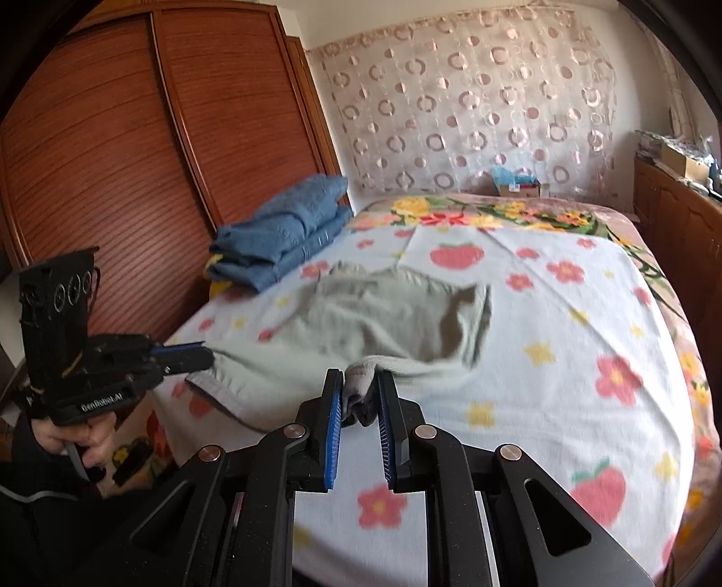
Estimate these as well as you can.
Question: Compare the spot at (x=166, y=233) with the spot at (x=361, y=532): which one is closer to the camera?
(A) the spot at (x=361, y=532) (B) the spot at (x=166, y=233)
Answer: (A) the spot at (x=361, y=532)

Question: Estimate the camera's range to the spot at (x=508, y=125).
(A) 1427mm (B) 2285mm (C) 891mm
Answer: (A) 1427mm

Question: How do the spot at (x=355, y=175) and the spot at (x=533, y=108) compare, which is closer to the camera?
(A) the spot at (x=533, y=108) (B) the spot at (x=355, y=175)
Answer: (A) the spot at (x=533, y=108)

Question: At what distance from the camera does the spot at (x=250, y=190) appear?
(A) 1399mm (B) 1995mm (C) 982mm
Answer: (C) 982mm

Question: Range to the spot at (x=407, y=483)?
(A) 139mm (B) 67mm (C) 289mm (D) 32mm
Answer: (B) 67mm

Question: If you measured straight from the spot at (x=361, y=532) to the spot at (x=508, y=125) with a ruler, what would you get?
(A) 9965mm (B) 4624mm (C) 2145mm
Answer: (C) 2145mm

